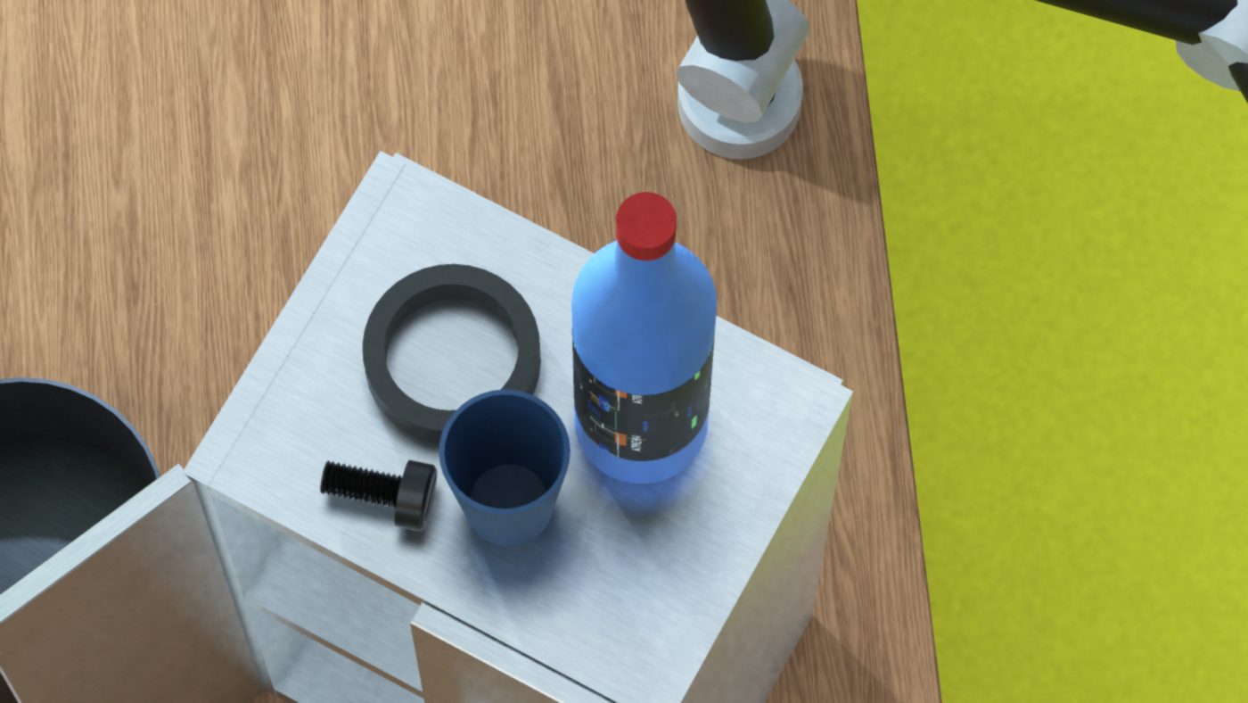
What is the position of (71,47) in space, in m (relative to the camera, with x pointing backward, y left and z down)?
(-2.700, 0.400, -0.220)

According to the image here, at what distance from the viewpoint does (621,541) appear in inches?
82.34

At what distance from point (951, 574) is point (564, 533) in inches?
55.49

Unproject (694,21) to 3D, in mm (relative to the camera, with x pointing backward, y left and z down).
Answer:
(-2540, -48, -225)

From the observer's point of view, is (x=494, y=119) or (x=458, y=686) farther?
(x=494, y=119)

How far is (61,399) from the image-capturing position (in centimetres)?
251.2

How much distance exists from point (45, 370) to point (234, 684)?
11.46 inches

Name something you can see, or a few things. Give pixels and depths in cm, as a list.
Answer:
- cup (505, 463): 210.1 cm

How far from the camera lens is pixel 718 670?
2.165 m

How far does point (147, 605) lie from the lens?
2.221 metres

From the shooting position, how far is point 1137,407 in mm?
3515

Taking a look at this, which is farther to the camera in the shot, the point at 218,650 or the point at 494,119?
the point at 494,119

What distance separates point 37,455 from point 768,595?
24.31 inches

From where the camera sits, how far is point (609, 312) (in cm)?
190.7

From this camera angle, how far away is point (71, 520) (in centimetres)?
257.2

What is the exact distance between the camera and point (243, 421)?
2.115 m

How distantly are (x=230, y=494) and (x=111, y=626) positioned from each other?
0.519ft

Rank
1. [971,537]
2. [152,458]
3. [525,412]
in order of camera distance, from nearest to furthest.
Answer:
[525,412], [152,458], [971,537]
